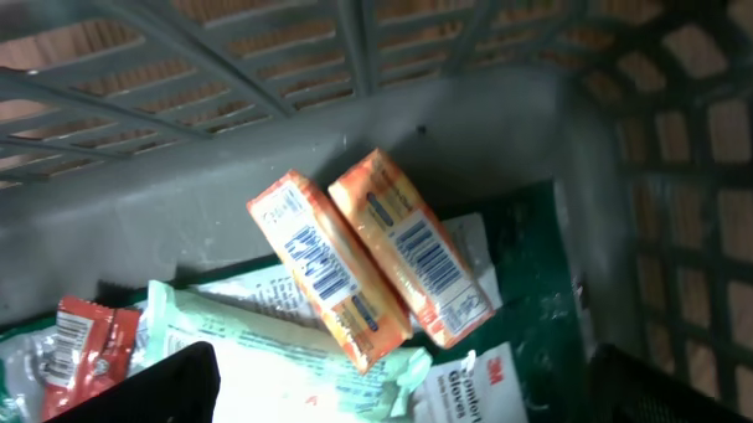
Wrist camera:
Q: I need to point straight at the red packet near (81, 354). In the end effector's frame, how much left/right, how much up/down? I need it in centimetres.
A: 14.9 cm to the left, 6.6 cm down
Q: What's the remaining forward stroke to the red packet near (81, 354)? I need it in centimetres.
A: 7.0 cm
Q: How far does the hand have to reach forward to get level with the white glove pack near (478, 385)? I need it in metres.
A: 0.081 m
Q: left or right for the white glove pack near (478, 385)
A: right
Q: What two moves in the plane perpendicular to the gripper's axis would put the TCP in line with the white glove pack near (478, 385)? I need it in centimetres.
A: 4.2 cm to the right, 9.6 cm down
